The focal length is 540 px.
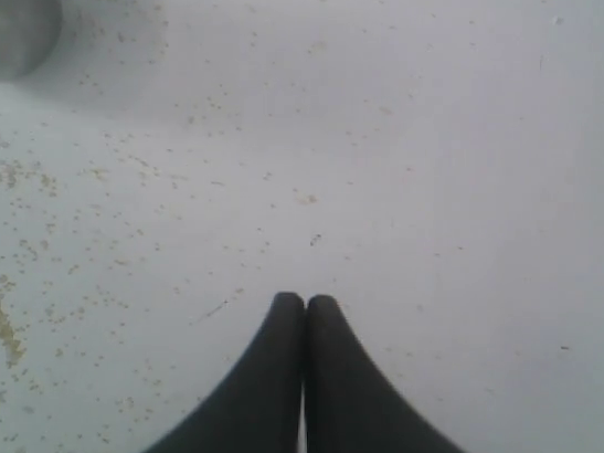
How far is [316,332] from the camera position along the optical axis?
0.099 meters

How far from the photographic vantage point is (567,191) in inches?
11.92

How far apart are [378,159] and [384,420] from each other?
0.790 ft

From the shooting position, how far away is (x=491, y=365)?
28.8 cm

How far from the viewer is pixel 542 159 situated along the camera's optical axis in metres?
0.305

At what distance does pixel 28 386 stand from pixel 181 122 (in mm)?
158

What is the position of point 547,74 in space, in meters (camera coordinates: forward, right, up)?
(0.313, 0.141, 0.088)

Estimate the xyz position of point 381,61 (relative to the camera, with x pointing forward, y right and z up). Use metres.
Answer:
(0.312, 0.046, 0.095)

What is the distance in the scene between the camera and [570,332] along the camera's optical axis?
0.292 m

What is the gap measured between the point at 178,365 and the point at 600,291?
228 mm

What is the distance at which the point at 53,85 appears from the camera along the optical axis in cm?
30.6

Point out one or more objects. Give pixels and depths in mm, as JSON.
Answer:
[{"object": "cup", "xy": [7, 18], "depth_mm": 258}]

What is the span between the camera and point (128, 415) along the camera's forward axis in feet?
0.923

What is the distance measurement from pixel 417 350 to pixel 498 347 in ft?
0.140

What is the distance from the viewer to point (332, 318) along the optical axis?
105mm
